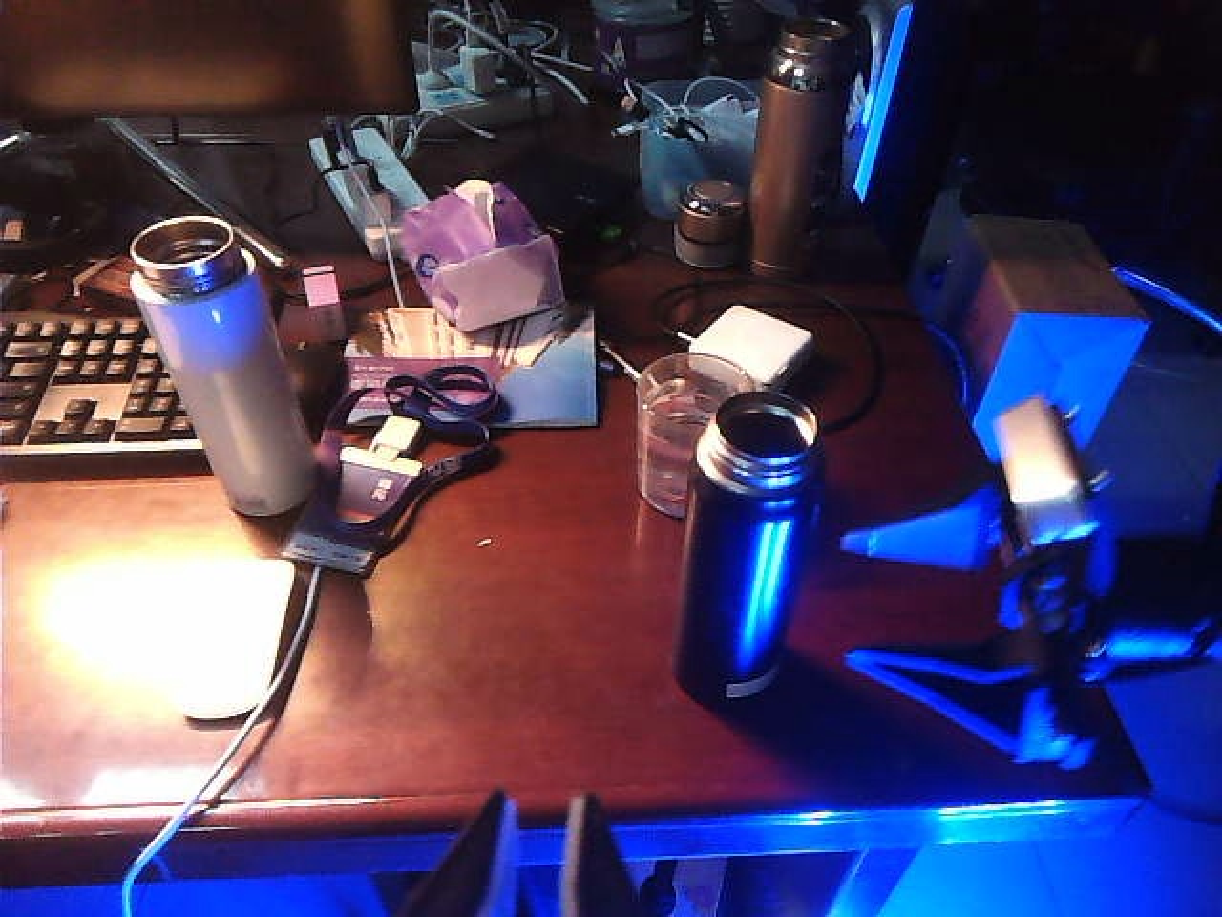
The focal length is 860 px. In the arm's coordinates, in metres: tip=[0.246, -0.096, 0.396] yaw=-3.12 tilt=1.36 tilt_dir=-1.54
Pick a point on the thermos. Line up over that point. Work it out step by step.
Thermos: at (747, 545)
Where the gripper would land: below the image
Gap right in the image ≈ 0.058 m
Gap up in the image ≈ 0.236 m
Image right, in the arm's axes = (cos(yaw), sin(yaw)) = (cos(-3.12), sin(-3.12)) = (-1.000, -0.022)
Image up, in the arm's axes = (-sin(yaw), cos(yaw)) = (0.022, -1.000)
Move = gap right * image right + gap up * image up = 0.058 * (-1.000, -0.022) + 0.236 * (0.022, -1.000) = (-0.053, -0.237) m
Target = tip + move = (0.246, -0.096) + (-0.053, -0.237) = (0.193, -0.333) m
Length of the move = sqrt((-0.053)^2 + (-0.237)^2) = 0.243 m
Lined up to begin with (within 0.02 m)? 0.243 >= 0.02, so no
